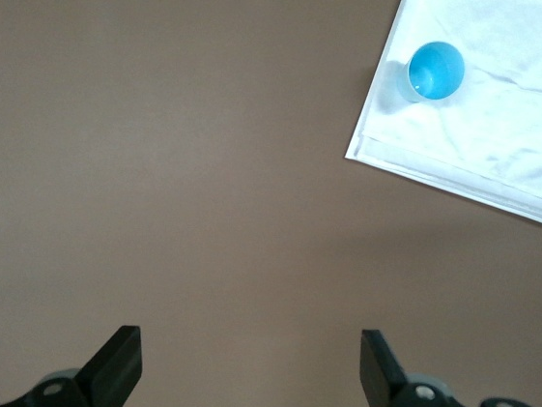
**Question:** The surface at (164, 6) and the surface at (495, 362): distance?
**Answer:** ~31.0 inches.

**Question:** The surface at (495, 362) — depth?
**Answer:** ~24.3 inches.

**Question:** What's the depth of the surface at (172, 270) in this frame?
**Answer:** ~24.6 inches.

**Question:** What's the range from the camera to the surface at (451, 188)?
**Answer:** ~23.1 inches.

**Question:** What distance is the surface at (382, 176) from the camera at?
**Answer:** ~23.4 inches.

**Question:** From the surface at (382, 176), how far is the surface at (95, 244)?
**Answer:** ~19.1 inches.

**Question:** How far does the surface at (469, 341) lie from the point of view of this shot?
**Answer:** ~24.3 inches.

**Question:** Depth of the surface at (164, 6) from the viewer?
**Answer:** ~22.8 inches.

